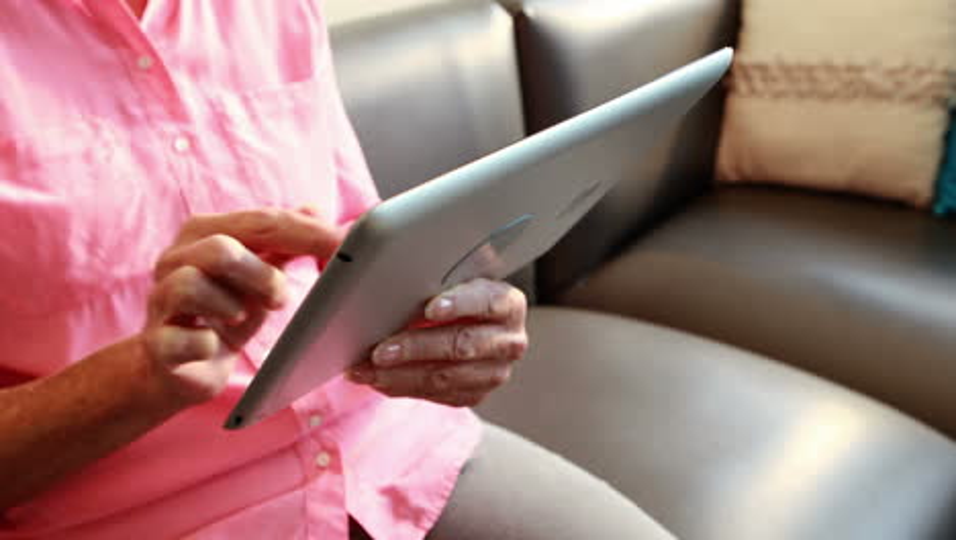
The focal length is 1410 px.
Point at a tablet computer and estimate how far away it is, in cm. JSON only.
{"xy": [466, 234], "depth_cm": 58.3}
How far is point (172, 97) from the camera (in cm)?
68.8
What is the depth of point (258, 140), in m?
0.726
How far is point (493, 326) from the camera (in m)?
0.682
